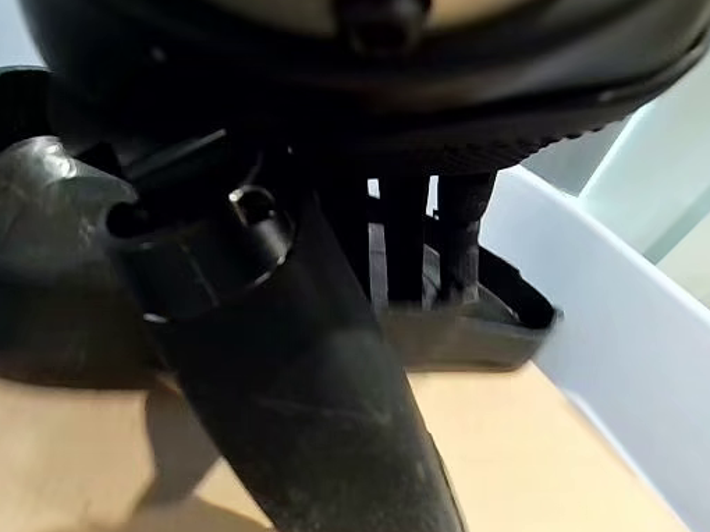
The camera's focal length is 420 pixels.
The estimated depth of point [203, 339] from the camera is 2.4 inches.
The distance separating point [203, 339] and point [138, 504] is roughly 3.5 inches.
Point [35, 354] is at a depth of 5.2 inches.
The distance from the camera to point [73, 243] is 5.9 inches.
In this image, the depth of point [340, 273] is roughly 2.5 inches.
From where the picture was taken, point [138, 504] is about 4.5 inches away.
